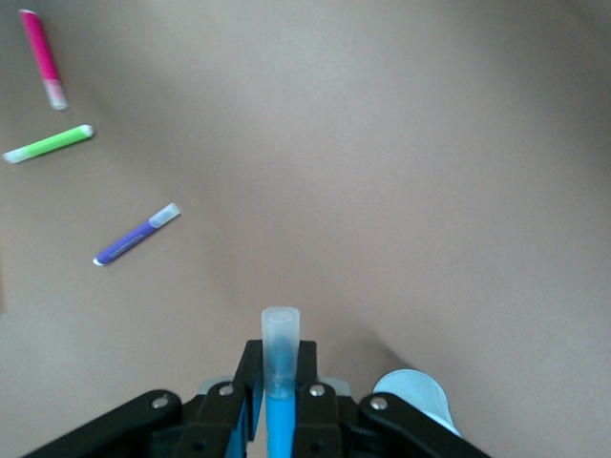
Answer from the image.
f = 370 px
For my depth test, please say which of the blue marker near (279, 377) and the spot at (468, 427) is the farther object. Answer in JSON.
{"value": "spot at (468, 427)"}
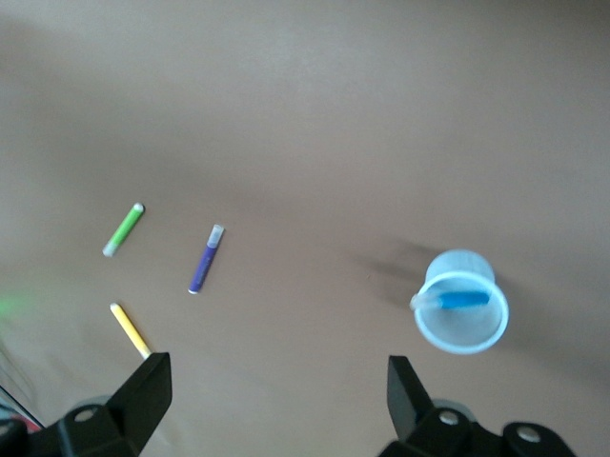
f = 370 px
For my depth test, please say which of the blue marker near (461, 300) and the spot at (174, 175) is the farther object. Answer in JSON.
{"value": "spot at (174, 175)"}
